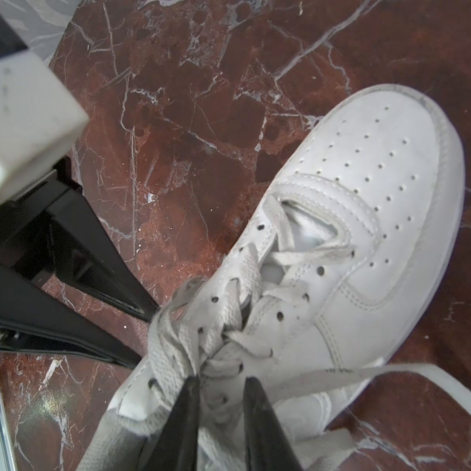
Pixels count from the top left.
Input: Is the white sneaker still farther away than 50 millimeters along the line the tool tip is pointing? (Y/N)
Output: N
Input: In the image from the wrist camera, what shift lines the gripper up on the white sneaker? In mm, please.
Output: right: 43, up: 15
